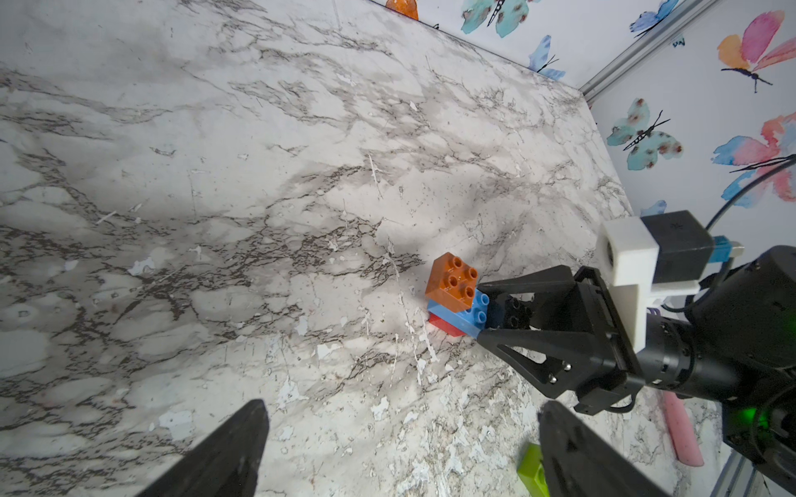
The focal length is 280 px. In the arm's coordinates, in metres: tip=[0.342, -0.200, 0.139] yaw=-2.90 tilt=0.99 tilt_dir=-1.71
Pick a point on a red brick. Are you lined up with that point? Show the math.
Red brick: at (446, 325)
Spot straight below the gripper: (313, 398)
Error right in the picture ≈ 0.108 m
Error up in the picture ≈ 0.053 m
Picture right, in the arm's axes = (cos(yaw), sin(yaw)) = (cos(-2.90), sin(-2.90)) = (-0.971, -0.239)
Picture up, in the arm's axes = (-sin(yaw), cos(yaw)) = (0.239, -0.971)
Move = error right * picture right + error up * picture up = 0.108 * (-0.971, -0.239) + 0.053 * (0.239, -0.971) = (-0.092, -0.077) m
Target = tip + move = (0.342, -0.200) + (-0.092, -0.077) = (0.250, -0.277) m
Distance to move = sqrt((-0.092)^2 + (-0.077)^2) = 0.120 m
Lined up (within 0.02 m)? 0.120 >= 0.02, so no
